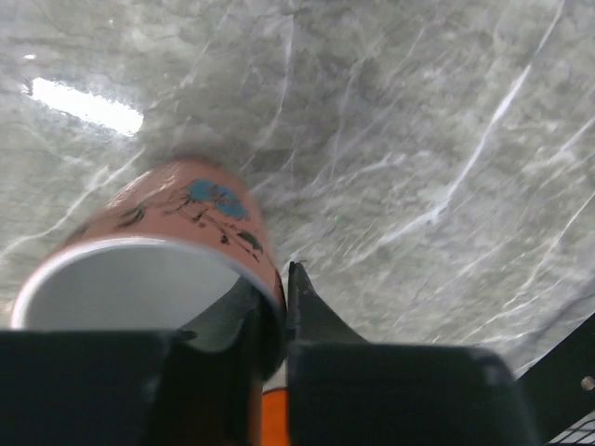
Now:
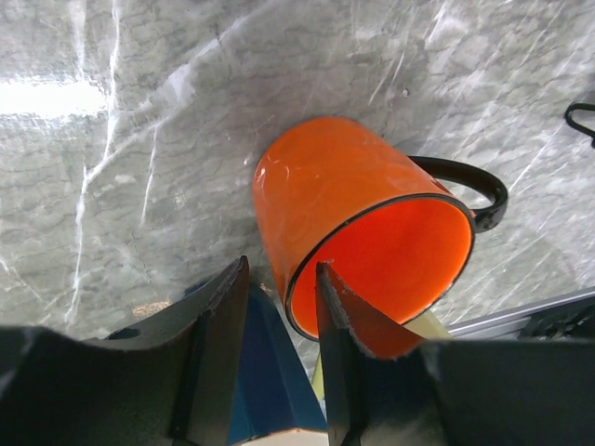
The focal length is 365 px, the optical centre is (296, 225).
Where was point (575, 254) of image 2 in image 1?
out of view
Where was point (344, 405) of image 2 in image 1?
on the gripper
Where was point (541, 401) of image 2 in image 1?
on the gripper
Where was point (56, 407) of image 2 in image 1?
on the gripper
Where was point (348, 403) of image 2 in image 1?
on the gripper
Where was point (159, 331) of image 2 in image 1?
on the gripper
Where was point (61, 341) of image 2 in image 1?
on the gripper
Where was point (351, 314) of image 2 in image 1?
on the gripper
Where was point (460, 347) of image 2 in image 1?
on the gripper
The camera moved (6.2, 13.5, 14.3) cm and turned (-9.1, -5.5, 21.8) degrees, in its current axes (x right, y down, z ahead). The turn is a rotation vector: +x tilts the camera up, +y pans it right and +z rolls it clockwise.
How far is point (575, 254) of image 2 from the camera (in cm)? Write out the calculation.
Match in image 1: out of view, so can't triangulate
Depth by eye ≈ 38.7 cm
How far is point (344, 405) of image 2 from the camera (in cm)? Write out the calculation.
Match in image 1: it moves with the camera, so can't triangulate
Depth by eye ≈ 6.6 cm
